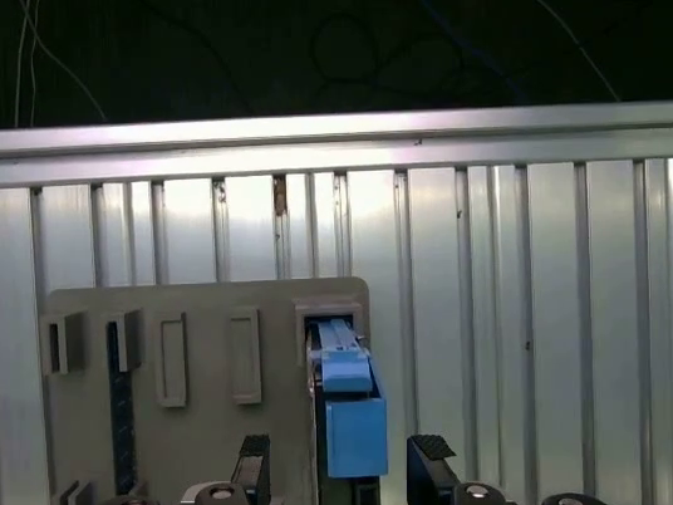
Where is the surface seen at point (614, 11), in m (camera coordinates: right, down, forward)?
(0.582, -0.505, 1.082)

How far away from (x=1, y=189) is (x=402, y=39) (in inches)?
35.63

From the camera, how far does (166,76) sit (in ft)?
3.310

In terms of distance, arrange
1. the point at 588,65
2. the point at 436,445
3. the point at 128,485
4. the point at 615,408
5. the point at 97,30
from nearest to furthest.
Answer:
the point at 436,445, the point at 128,485, the point at 615,408, the point at 97,30, the point at 588,65

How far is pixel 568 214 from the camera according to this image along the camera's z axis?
337mm

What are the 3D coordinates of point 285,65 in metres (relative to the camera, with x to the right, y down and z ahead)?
(-0.105, -0.382, 1.025)

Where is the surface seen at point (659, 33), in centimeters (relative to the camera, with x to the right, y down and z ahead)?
(67.6, -45.9, 108.5)

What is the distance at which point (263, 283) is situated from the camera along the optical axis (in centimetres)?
31.5

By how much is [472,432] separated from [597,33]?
1044 millimetres

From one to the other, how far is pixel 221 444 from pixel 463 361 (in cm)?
16.7

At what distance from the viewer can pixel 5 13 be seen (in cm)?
100.3

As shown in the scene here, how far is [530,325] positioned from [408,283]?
0.087m

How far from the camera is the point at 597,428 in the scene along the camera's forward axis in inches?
13.27

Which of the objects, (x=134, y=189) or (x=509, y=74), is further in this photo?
(x=509, y=74)

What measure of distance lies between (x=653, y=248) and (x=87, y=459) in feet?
1.301

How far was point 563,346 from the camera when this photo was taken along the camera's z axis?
33.7cm

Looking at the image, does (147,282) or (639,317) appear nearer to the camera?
(147,282)

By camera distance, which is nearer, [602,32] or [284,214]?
[284,214]

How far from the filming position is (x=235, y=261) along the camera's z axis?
0.321 meters

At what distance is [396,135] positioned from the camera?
0.329 meters

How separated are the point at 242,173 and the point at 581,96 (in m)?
0.968

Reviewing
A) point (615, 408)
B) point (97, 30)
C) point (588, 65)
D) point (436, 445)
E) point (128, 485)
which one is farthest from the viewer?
point (588, 65)

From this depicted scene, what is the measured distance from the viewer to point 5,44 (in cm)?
100.2
